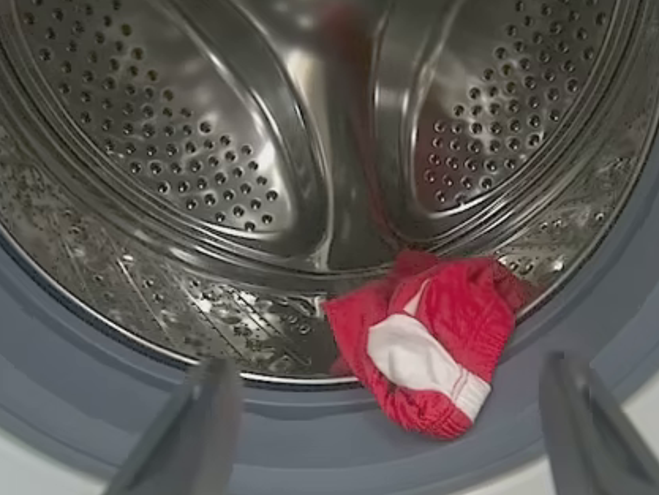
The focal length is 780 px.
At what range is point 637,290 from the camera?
0.937ft

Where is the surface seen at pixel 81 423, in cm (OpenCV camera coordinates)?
(-9.7, 7.0, 30.8)

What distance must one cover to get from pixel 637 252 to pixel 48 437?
0.242m

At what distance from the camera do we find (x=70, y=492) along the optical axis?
323 mm

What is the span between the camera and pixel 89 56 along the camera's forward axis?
565 millimetres

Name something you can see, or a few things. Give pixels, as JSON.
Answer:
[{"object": "drum", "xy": [198, 81]}]

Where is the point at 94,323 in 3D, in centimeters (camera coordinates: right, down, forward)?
(-11.1, 3.7, 37.1)

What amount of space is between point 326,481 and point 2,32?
390mm

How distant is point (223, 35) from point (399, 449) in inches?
14.55

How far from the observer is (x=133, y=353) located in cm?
36.7

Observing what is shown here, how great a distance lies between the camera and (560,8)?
491 mm

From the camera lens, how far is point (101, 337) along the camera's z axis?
0.364 metres

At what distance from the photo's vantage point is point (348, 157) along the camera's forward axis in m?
0.607

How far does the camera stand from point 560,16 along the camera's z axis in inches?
19.37
